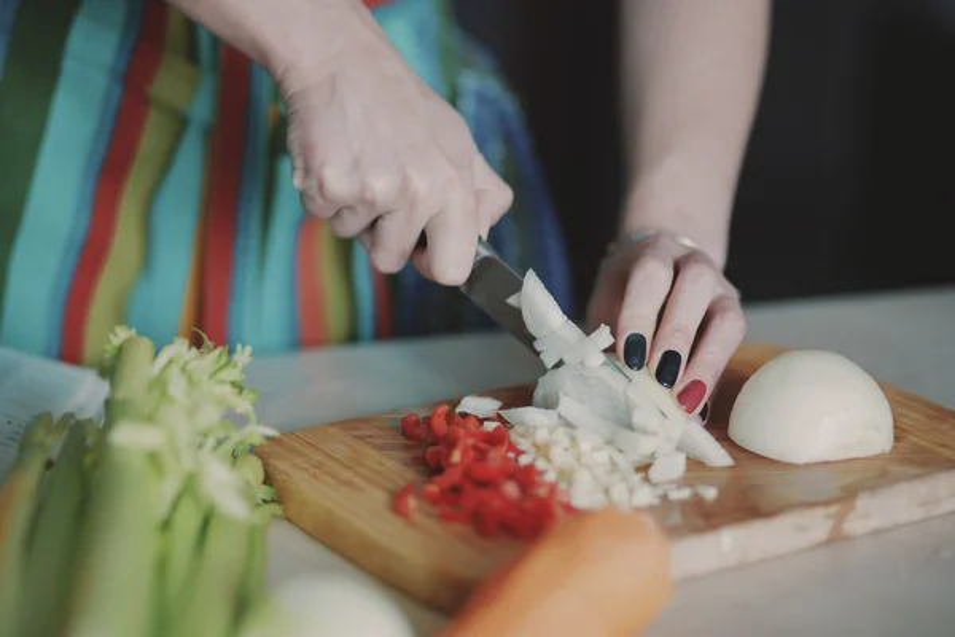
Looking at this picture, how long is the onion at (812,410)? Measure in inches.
3.2 in
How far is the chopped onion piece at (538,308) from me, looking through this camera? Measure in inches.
36.2 in
